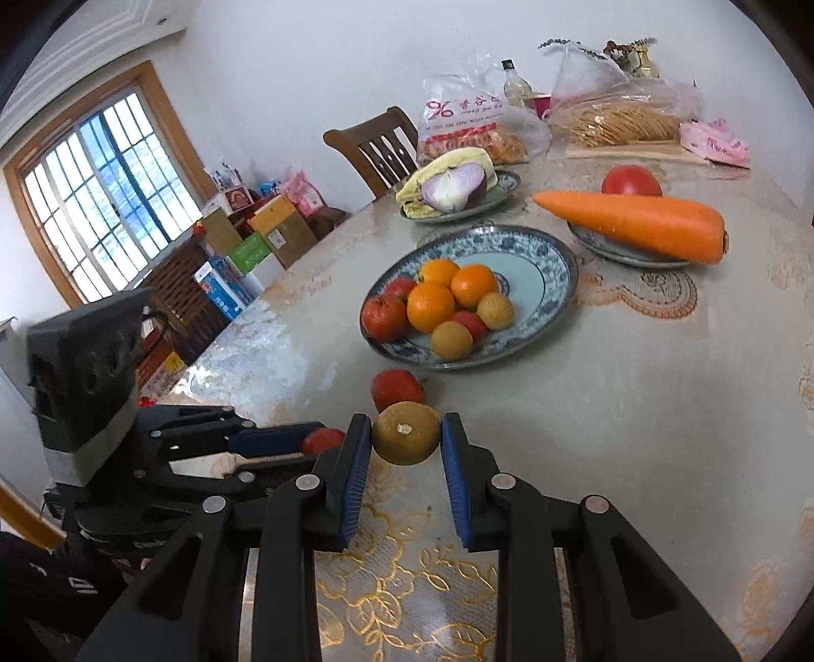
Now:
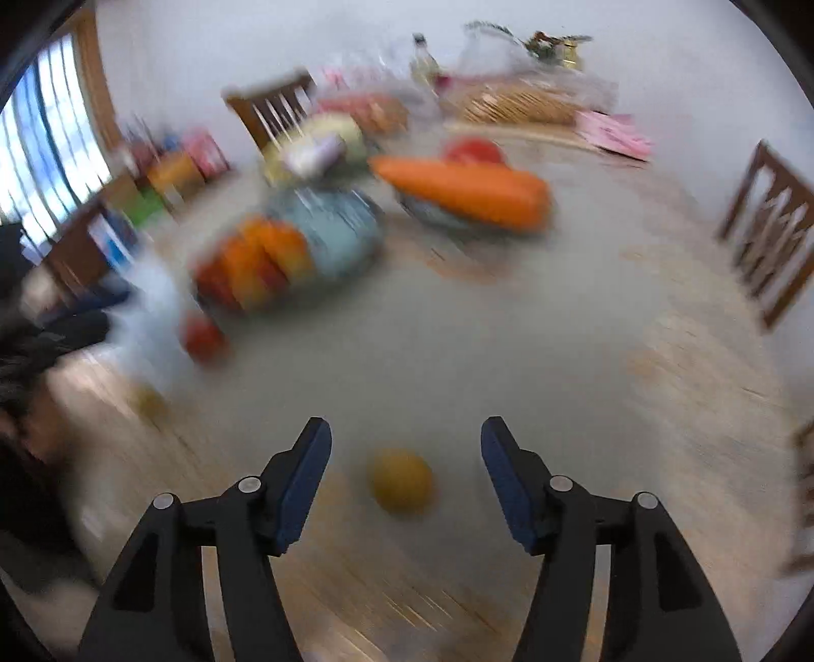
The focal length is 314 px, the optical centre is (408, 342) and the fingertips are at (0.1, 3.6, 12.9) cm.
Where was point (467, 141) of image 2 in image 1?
[621, 169]
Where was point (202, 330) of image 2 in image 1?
[400, 382]
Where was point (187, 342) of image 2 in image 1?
[381, 394]
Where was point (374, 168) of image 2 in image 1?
[537, 201]
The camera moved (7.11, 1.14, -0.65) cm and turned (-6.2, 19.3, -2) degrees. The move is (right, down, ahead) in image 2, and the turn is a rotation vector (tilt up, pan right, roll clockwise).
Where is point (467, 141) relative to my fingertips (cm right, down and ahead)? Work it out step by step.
Same point in image 1: (621, 169)
Lens distortion: too large to triangulate
Estimated depth ≈ 25.1 cm
Right of the camera ≈ 5.7 cm
Down from the camera ≈ -19.1 cm
From the fingertips = (right, down, depth) - fingertips = (5.7, -19.1, 25.1) - (0.1, 3.6, 12.9) = (5.6, -22.7, 12.2) cm
Between the fingers? no
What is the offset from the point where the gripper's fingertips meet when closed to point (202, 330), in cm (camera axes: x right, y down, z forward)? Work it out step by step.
Same point in image 1: (400, 382)
Lens distortion: too large to triangulate
Estimated depth ≈ 17.5 cm
Right of the camera ≈ -13.6 cm
Down from the camera ≈ -0.8 cm
From the fingertips = (right, down, depth) - fingertips = (-13.6, -0.8, 17.5) - (0.1, 3.6, 12.9) = (-13.7, -4.4, 4.6) cm
Between the fingers? no
